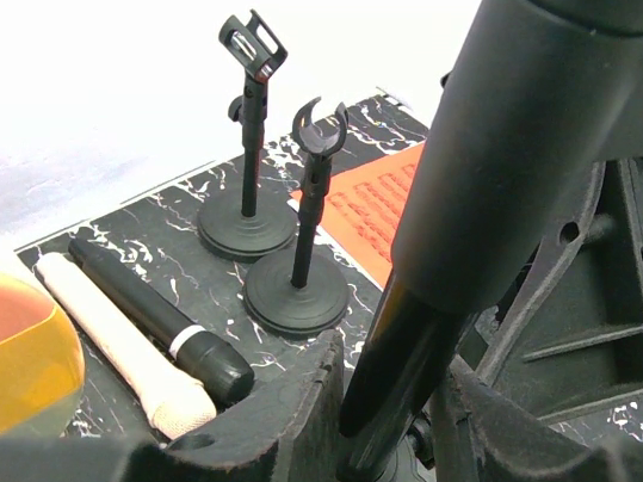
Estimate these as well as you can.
Q: Sideways move to line up with the long cream microphone seen at 118,346, please.
A: left: 23.3 centimetres B: right: 23.3 centimetres
A: A: left: 23.3 centimetres
Q: How far in front of the end effector tip, along its axis, is the long cream microphone seen at 118,346?
A: 25.1 centimetres B: 15.9 centimetres
A: B: 15.9 centimetres
